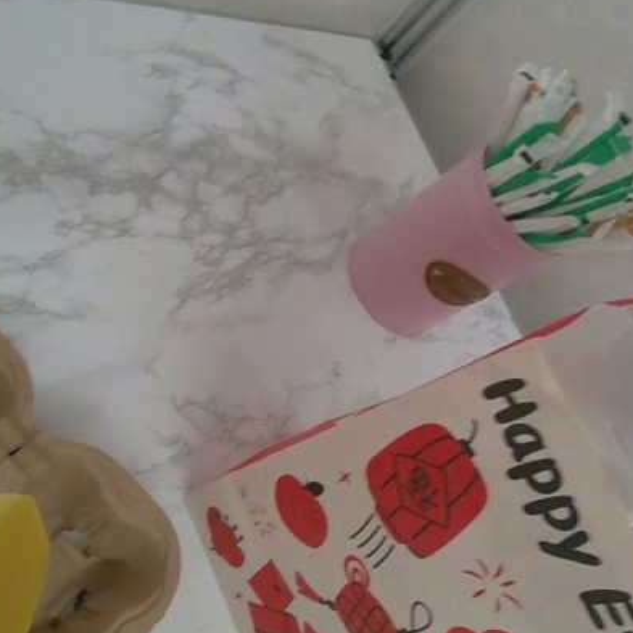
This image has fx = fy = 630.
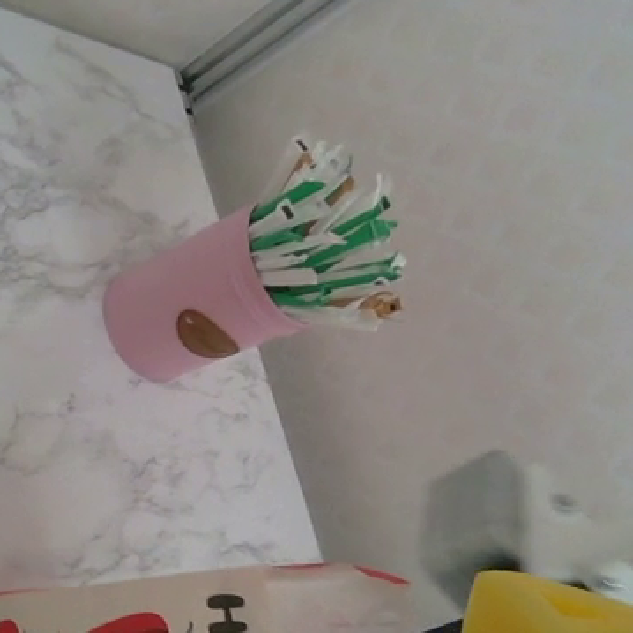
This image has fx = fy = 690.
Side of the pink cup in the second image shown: left.
